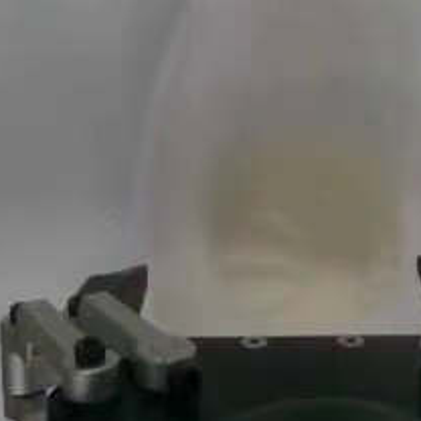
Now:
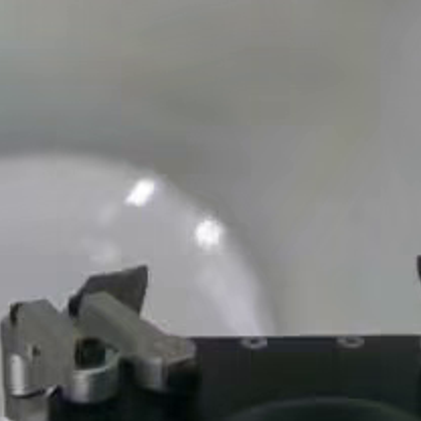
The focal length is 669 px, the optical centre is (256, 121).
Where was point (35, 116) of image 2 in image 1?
out of view
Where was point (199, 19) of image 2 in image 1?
out of view
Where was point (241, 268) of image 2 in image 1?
out of view
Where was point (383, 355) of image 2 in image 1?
on the gripper
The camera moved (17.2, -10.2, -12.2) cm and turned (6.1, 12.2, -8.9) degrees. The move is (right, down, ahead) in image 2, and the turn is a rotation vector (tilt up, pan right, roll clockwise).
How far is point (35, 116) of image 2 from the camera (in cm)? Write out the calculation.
Match in image 1: out of view, so can't triangulate
Depth by eye ≈ 42.7 cm
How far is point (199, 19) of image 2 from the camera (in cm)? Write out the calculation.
Match in image 1: out of view, so can't triangulate
Depth by eye ≈ 46.8 cm
